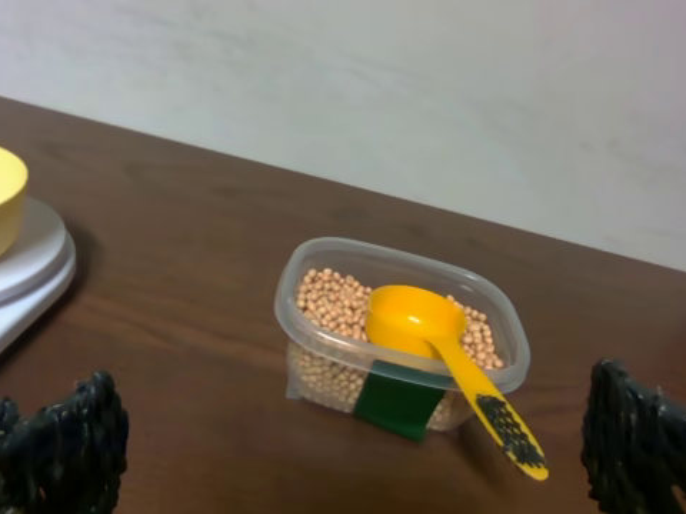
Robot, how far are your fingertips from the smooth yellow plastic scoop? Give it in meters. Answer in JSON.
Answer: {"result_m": 0.204}
